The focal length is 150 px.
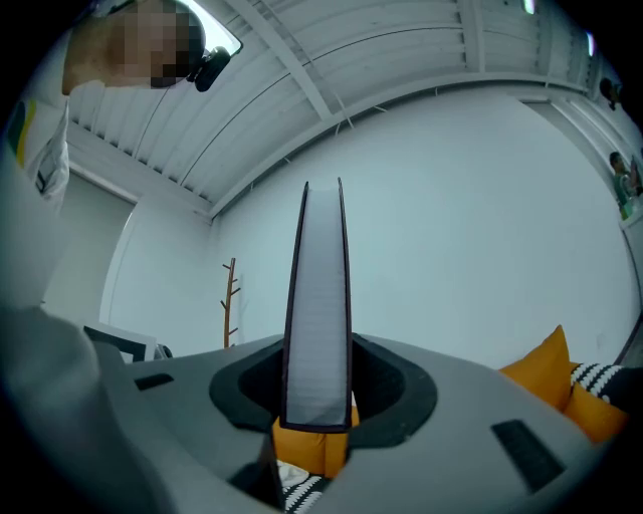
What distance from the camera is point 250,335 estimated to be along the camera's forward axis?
0.95 metres

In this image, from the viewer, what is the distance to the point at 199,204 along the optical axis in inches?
60.69

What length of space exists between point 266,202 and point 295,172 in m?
0.39

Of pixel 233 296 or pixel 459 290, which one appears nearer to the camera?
pixel 459 290

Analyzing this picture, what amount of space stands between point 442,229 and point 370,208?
0.39 m

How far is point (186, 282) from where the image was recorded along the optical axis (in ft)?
4.04

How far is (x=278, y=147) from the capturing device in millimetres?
1285

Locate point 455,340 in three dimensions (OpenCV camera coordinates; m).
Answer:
(0.533, 0.342, 0.449)

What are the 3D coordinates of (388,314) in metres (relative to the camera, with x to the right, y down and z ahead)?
(0.285, 0.258, 0.615)

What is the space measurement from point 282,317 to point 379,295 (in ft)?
1.90

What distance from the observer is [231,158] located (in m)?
1.26

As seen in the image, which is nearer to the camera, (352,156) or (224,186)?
(352,156)

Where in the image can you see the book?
[316,302]

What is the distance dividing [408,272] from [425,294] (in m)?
0.12

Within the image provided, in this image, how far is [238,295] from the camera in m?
1.13

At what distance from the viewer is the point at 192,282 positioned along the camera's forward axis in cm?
128.7

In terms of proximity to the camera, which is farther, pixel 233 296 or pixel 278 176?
pixel 278 176

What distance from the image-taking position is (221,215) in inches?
70.12
